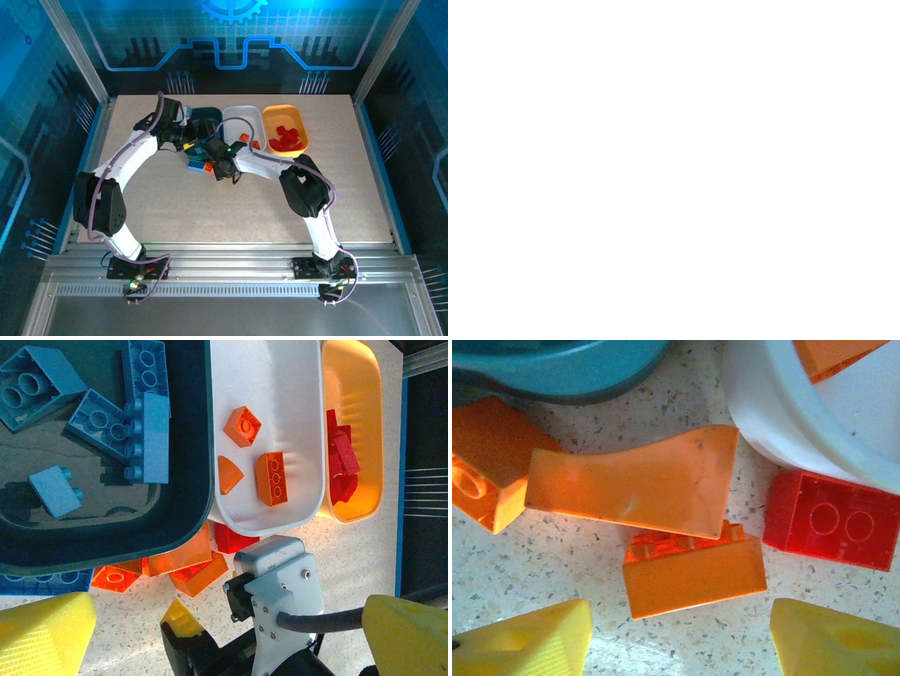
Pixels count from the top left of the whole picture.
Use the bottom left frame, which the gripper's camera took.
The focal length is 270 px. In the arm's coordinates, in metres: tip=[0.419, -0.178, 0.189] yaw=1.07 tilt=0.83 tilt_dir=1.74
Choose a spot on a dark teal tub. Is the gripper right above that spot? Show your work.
Dark teal tub: pixel (190, 445)
Spot straight below the gripper: (120, 560)
Error right in the picture ~ 0.064 m
Error up in the picture ~ 0.087 m
Picture right, in the arm's axes = (cos(yaw), sin(yaw)) = (cos(1.07), sin(1.07)) = (0.480, 0.877)
Picture up, in the arm's axes = (-sin(yaw), cos(yaw)) = (-0.877, 0.480)
Move = error right * picture right + error up * picture up = 0.064 * (0.480, 0.877) + 0.087 * (-0.877, 0.480) = (-0.046, 0.098) m
Target = tip + move = (0.419, -0.178) + (-0.046, 0.098) = (0.373, -0.080) m
Length of the move = sqrt((-0.046)**2 + 0.098**2) = 0.108 m
Lined up (within 0.02 m)? 0.108 >= 0.02, so no
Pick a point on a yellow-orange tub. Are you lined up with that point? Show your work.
Yellow-orange tub: pixel (371, 410)
Spot straight below the gripper: (120, 560)
Error right in the picture ~ 0.382 m
Error up in the picture ~ 0.187 m
Picture right, in the arm's axes = (cos(yaw), sin(yaw)) = (cos(1.07), sin(1.07)) = (0.480, 0.877)
Picture up, in the arm's axes = (-sin(yaw), cos(yaw)) = (-0.877, 0.480)
Move = error right * picture right + error up * picture up = 0.382 * (0.480, 0.877) + 0.187 * (-0.877, 0.480) = (0.019, 0.425) m
Target = tip + move = (0.419, -0.178) + (0.019, 0.425) = (0.438, 0.247) m
Length of the move = sqrt(0.019**2 + 0.425**2) = 0.425 m
Lined up (within 0.02 m)? 0.425 >= 0.02, so no
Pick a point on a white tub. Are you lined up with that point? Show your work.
White tub: pixel (308, 424)
Spot straight below the gripper: (120, 560)
Error right in the picture ~ 0.224 m
Error up in the picture ~ 0.134 m
Picture right, in the arm's axes = (cos(yaw), sin(yaw)) = (cos(1.07), sin(1.07)) = (0.480, 0.877)
Picture up, in the arm's axes = (-sin(yaw), cos(yaw)) = (-0.877, 0.480)
Move = error right * picture right + error up * picture up = 0.224 * (0.480, 0.877) + 0.134 * (-0.877, 0.480) = (-0.010, 0.261) m
Target = tip + move = (0.419, -0.178) + (-0.010, 0.261) = (0.409, 0.083) m
Length of the move = sqrt((-0.010)**2 + 0.261**2) = 0.261 m
Lined up (within 0.02 m)? 0.261 >= 0.02, so no
